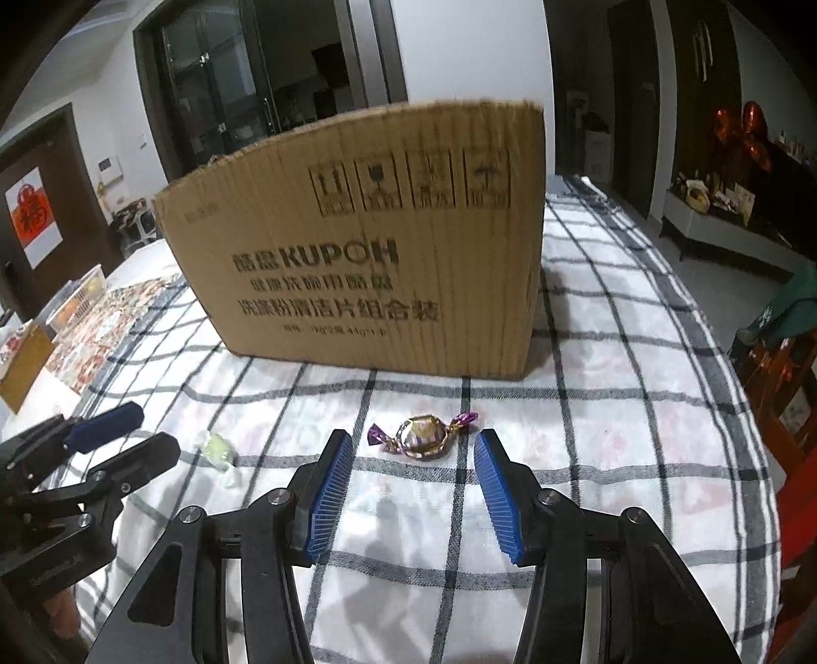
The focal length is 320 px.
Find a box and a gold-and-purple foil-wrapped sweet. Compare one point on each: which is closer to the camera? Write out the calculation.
Box: at (381, 238), depth ≈ 13.2 cm
Gold-and-purple foil-wrapped sweet: at (424, 436), depth ≈ 15.4 cm
Depths: 13.2 < 15.4
Answer: box
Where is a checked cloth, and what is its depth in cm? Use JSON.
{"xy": [631, 409], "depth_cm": 15.7}
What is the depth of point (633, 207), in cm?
209.3
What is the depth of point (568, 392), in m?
0.175
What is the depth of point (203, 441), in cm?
18.3
